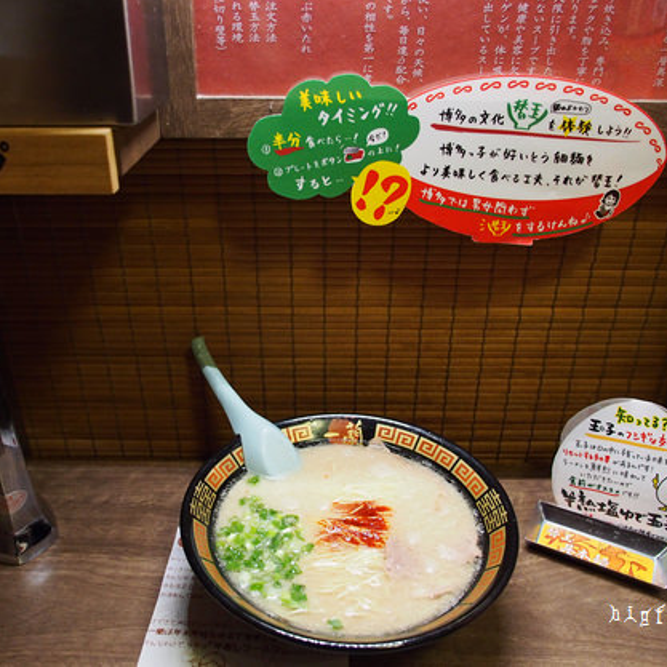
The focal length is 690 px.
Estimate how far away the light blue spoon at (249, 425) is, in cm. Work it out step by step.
Edges: (191, 341), (291, 473)
True span across the line of sight ≈ 12.7 cm
Span in the image = sqrt((291 - 191)^2 + (473 - 341)^2) = 166 px
Depth = focal length * true span / span in the image = 690 * 12.7 / 166 = 52.8 cm
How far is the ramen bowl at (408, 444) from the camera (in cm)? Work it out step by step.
Edges: (180, 533), (519, 533)
True span across the line of sight ≈ 23.0 cm
Span in the image = 519 - 180 = 339 px
Depth = focal length * true span / span in the image = 690 * 23.0 / 339 = 46.8 cm
